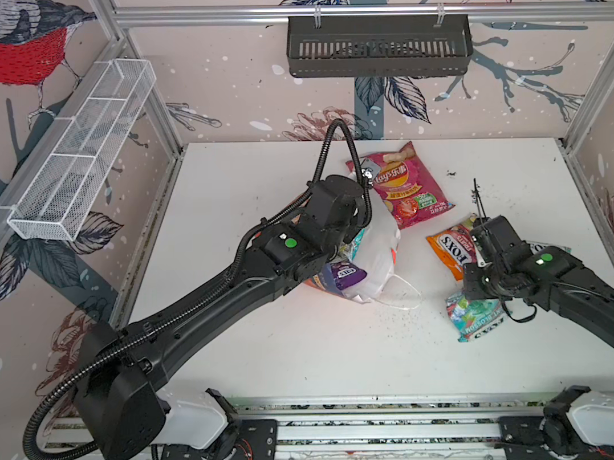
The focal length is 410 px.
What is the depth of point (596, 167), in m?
1.144
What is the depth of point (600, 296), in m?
0.519
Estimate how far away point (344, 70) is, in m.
0.930
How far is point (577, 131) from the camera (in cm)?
121.7
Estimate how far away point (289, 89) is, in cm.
114.5
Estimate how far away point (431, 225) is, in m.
1.037
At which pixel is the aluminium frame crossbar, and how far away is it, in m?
(121, 17), 0.942 m
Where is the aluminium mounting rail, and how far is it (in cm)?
(395, 427), 77.9 cm
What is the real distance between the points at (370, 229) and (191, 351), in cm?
52.8
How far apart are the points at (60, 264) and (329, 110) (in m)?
0.735
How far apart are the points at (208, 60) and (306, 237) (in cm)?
69.1
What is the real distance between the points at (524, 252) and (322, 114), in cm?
72.8
